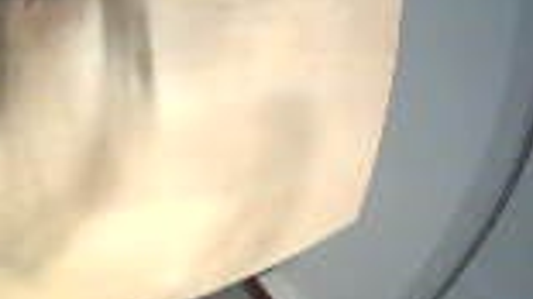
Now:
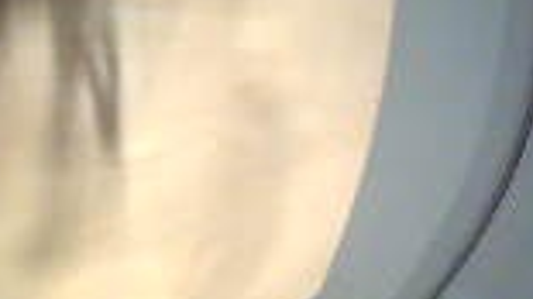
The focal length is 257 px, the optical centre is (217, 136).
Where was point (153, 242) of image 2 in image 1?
[222, 86]
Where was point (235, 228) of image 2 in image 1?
[284, 97]
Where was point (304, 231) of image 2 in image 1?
[340, 130]
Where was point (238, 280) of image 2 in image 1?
[285, 162]
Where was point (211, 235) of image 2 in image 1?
[266, 96]
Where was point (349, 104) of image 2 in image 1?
[371, 13]
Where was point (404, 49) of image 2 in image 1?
[428, 16]
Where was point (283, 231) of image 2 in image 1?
[323, 120]
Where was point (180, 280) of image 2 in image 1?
[238, 139]
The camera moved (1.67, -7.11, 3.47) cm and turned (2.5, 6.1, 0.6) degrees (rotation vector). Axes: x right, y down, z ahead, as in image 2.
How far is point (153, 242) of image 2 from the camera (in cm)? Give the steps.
In image 1: (222, 86)
Lens distortion: too large to triangulate
Depth by eye ≈ 11.2 cm
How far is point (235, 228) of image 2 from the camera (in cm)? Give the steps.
In image 1: (284, 97)
Lens distortion: small
With the camera's turn undone = (284, 97) rotated by (-2.5, -6.1, -0.6) degrees = (255, 109)
Parallax in y = 109 − 228 = -119 px
Pixels from centre = 109 − 136 = -27 px
Depth = (focal length × move down − pixels from centre × move ahead) / parallax = (257 × (-7.11) − (-27) × 3.47) / (-119) = (-1827.27 − (-93.69)) / (-119) = -1733.58 / (-119) = 14.6 cm
